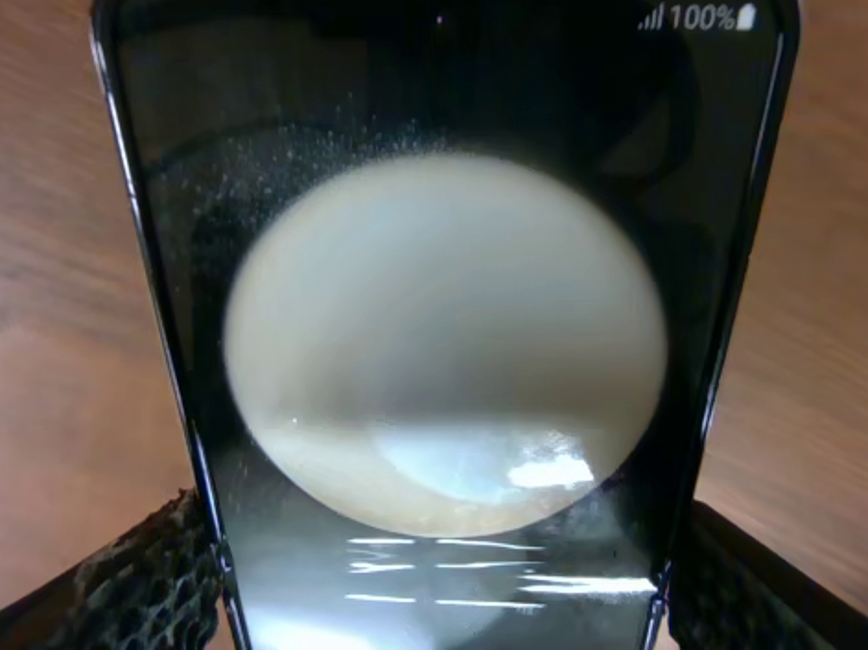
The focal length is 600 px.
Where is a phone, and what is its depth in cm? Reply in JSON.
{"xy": [284, 87], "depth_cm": 6.5}
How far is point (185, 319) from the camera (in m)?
0.076
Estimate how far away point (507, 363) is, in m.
0.078
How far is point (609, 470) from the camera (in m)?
0.084
